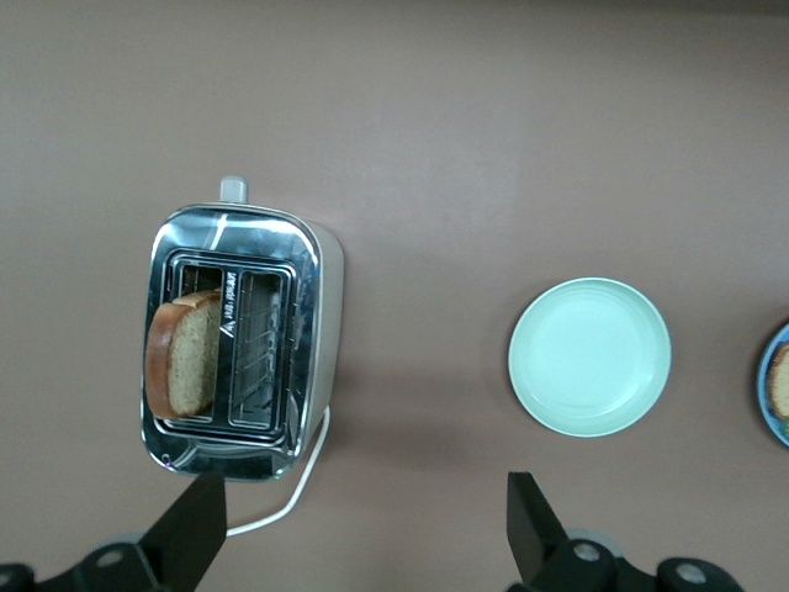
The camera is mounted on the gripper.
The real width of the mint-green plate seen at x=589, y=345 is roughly 0.198 metres.
